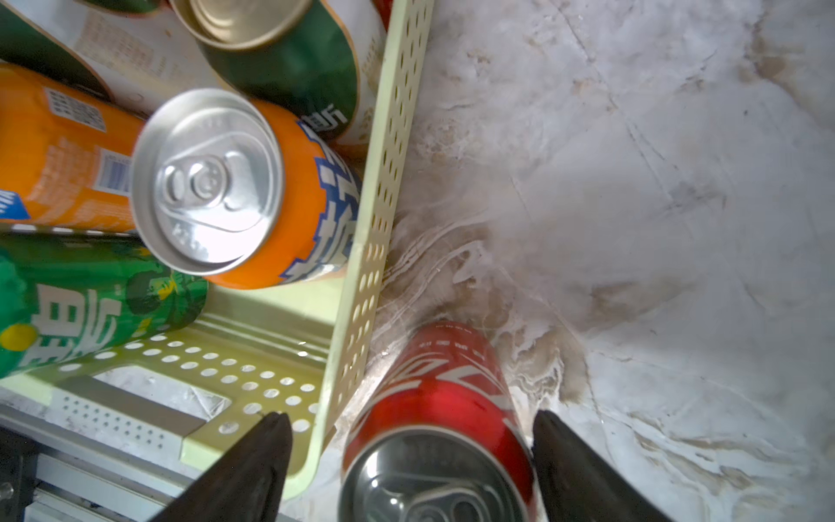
1. Poking the dark green can located at column 88, row 296 so it drifts toward the red can located at column 436, row 461: right or left side, as the camera sees it?
Left.
2. For which would a laser rangefinder at the camera measure a longer light flight time: the red can located at column 436, row 461 or the dark green can located at column 88, row 296?
The dark green can.
3. Does nudging the red can located at column 436, row 461 toward the right edge of the picture mean closing in on the orange can located at column 68, row 138 sideways?
No.
4. In 'the dark green can located at column 88, row 296 is ___ the camera than the red can located at column 436, row 461', which phrase, farther from or closer to, would make the sentence right?
Farther from.
5. Of two statements, 'the dark green can located at column 88, row 296 is left of the centre' and 'the dark green can located at column 88, row 296 is right of the centre', which is true, the second or the first?
The first.
